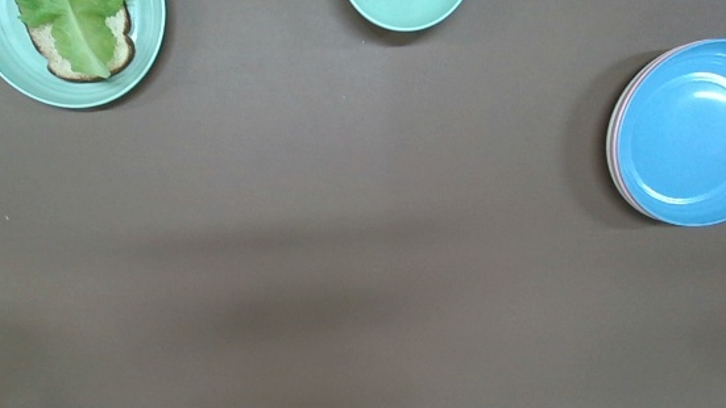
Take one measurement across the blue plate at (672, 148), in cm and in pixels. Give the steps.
Actual size ≈ 18.5 cm
Edges: (671, 54), (671, 223)
Apparent size = 223 − 54 = 169 px
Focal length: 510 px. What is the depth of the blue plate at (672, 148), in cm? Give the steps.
Depth = focal length × actual size / apparent size = 510 × 18.5 / 169 = 55.8 cm
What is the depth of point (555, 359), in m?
0.640
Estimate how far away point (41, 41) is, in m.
0.522
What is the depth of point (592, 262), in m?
0.612
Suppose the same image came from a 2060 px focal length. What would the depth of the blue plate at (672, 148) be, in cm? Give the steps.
Depth = focal length × actual size / apparent size = 2060 × 18.5 / 169 = 225.5 cm
